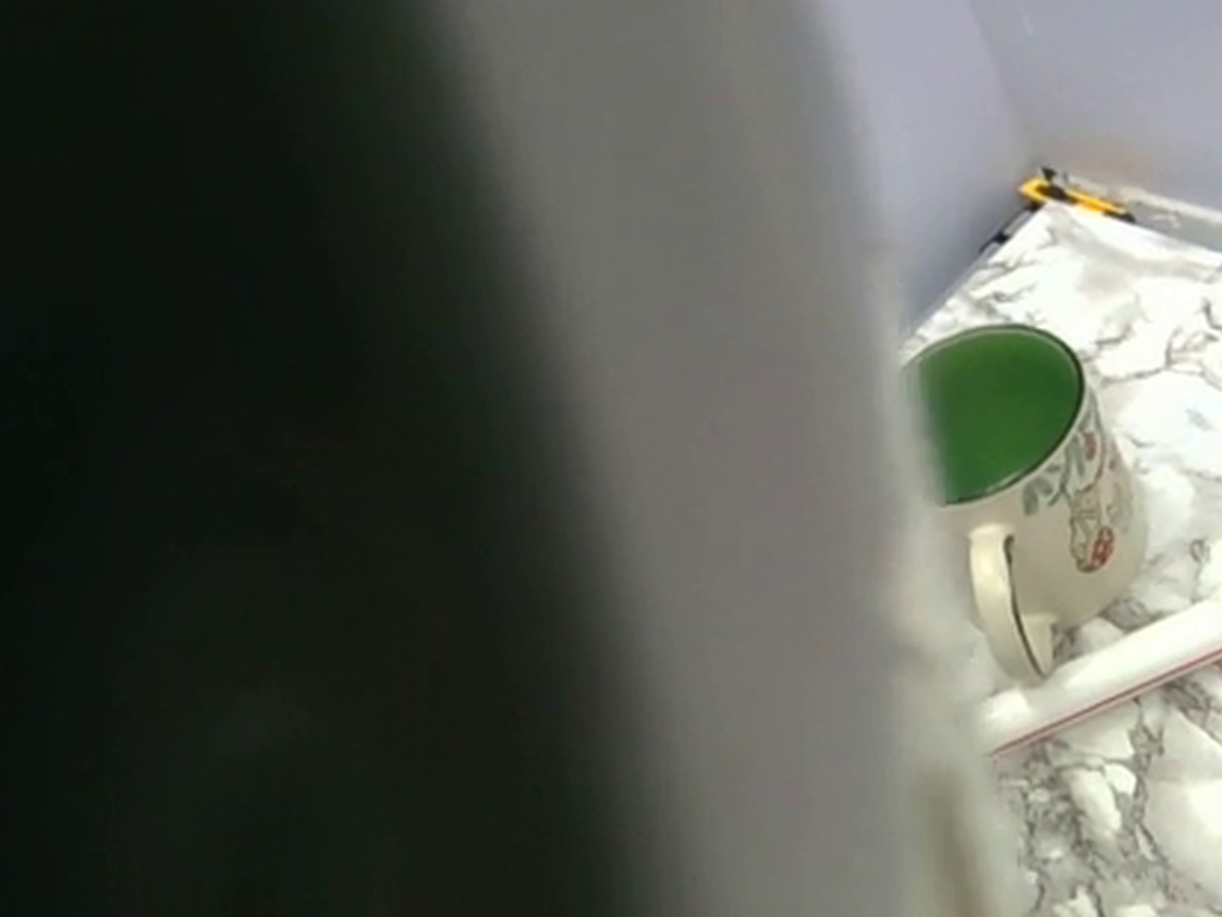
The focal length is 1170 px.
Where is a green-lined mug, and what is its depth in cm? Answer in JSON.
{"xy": [1036, 479], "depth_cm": 47.4}
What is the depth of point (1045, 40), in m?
0.662
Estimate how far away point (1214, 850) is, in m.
0.462
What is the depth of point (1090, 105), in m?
0.676
